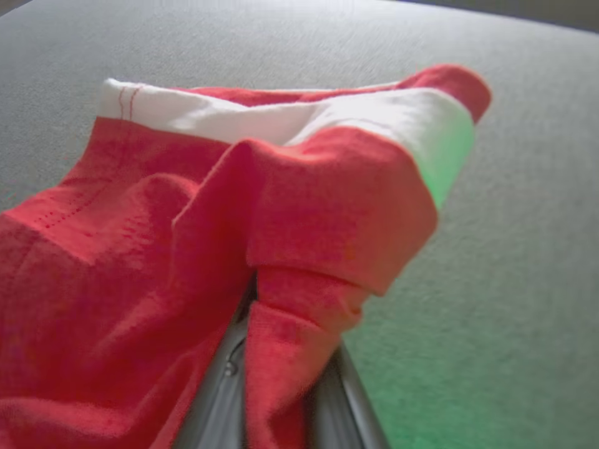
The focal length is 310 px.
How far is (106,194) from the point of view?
0.143m

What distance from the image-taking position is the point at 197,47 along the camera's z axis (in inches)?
9.88

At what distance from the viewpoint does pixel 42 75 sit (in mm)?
246

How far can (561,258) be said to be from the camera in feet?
0.453

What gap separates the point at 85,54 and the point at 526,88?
0.350 m

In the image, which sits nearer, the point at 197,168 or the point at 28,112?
the point at 197,168

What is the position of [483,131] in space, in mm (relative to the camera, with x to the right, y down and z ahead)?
(103, -52, 179)

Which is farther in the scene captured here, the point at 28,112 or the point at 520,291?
the point at 28,112

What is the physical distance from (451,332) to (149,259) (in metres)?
0.122

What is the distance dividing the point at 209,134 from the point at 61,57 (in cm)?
23.8

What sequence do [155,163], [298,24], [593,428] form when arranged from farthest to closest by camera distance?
[298,24] > [155,163] > [593,428]

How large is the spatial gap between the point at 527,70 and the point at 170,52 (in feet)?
0.878

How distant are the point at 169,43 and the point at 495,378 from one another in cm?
31.9

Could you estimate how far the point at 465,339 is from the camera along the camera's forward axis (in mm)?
122

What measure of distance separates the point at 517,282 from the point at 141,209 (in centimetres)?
16.2

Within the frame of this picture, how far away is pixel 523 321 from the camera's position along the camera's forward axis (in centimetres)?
12.5

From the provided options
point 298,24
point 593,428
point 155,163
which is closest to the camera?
point 593,428

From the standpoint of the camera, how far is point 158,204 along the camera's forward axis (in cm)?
13.1

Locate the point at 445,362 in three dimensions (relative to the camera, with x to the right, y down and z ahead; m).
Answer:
(0.054, 0.051, 0.118)

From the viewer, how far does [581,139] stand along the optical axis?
0.578ft

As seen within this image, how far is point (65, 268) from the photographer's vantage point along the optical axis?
0.373 feet

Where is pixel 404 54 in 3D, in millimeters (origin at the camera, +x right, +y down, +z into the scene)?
(77, -125, 230)
